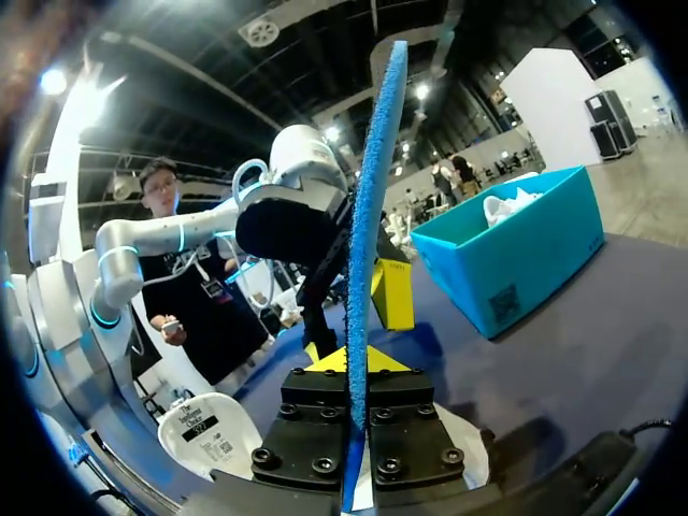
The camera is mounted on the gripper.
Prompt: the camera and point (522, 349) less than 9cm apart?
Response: No

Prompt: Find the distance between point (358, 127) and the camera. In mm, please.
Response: 6108mm

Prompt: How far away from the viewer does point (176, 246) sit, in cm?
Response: 50.1cm

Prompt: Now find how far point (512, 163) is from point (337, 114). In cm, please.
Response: 529.4cm

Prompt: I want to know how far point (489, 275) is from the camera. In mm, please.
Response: 239mm

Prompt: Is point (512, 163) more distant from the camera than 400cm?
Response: Yes

